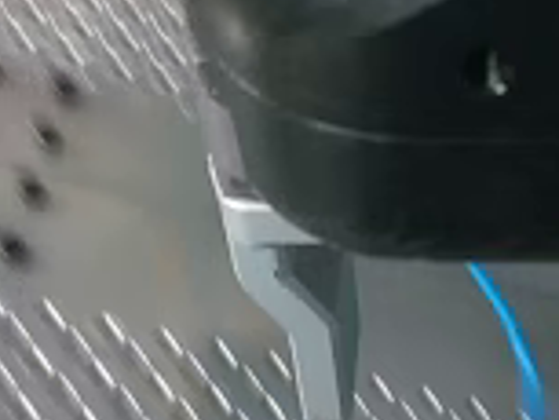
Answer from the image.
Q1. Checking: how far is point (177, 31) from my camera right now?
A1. ~537 millimetres.

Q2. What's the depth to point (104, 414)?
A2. ~382 millimetres.

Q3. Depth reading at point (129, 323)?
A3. ~412 millimetres.

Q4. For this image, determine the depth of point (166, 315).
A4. ~418 millimetres.

